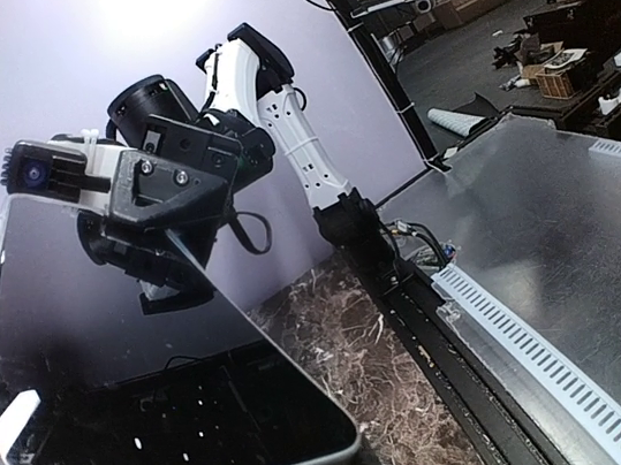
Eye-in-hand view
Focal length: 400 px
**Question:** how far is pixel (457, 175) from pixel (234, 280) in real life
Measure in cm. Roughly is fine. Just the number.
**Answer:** 52

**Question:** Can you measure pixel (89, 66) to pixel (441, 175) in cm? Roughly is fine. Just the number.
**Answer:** 77

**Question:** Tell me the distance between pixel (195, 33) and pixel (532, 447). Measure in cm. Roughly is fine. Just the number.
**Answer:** 83

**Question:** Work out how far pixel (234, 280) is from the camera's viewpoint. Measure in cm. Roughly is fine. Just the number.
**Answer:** 84

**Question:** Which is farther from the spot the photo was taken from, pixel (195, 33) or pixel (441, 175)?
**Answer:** pixel (441, 175)

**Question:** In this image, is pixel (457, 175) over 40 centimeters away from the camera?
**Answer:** Yes.

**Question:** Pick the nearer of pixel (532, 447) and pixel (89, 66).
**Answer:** pixel (532, 447)

